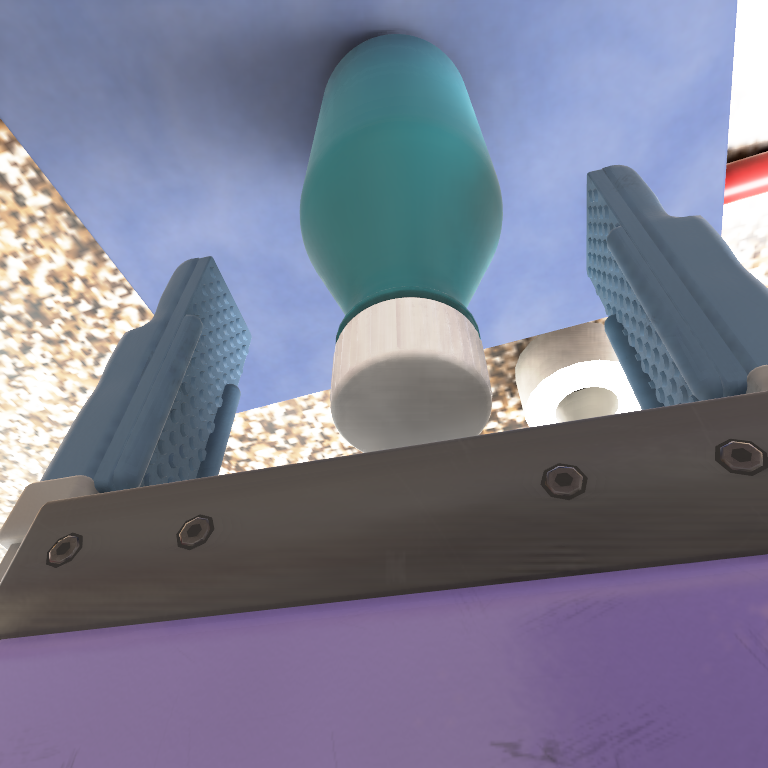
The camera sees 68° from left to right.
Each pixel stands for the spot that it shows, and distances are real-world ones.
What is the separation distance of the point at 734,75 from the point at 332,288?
0.225m

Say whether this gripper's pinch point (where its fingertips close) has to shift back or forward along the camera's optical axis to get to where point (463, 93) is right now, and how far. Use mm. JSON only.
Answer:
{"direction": "forward", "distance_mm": 28}

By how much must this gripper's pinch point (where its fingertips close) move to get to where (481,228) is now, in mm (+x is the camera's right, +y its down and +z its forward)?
(19, -5, -15)

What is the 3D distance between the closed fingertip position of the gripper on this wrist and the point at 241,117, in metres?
0.117

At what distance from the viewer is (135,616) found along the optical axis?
61 millimetres

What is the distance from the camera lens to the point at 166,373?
11.4 centimetres

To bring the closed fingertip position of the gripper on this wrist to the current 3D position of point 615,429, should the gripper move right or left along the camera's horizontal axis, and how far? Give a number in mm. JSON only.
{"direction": "right", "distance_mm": 22}

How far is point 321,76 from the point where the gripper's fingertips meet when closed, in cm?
10.6

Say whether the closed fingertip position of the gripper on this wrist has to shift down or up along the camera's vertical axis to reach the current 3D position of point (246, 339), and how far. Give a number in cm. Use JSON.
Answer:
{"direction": "down", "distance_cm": 2.0}

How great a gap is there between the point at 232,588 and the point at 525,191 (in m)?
0.222

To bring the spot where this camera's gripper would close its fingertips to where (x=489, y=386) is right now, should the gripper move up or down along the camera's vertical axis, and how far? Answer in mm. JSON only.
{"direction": "down", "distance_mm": 33}

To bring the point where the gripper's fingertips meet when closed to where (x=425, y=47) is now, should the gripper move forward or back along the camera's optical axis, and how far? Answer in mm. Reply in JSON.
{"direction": "forward", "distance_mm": 40}

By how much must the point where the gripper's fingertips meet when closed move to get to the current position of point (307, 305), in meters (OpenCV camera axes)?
(-0.043, -0.007, 0.132)

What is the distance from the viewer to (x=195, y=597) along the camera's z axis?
61mm

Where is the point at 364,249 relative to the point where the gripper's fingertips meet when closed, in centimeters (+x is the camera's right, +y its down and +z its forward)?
(-0.9, 0.3, -2.7)

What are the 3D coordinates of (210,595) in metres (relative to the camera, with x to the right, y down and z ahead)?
(-0.019, 0.023, 0.061)

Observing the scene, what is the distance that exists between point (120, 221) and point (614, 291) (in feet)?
0.705

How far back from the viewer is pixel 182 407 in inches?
4.72

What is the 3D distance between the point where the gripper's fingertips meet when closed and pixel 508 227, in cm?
12.1

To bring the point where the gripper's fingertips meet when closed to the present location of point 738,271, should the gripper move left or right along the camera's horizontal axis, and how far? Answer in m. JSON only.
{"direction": "right", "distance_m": 0.054}
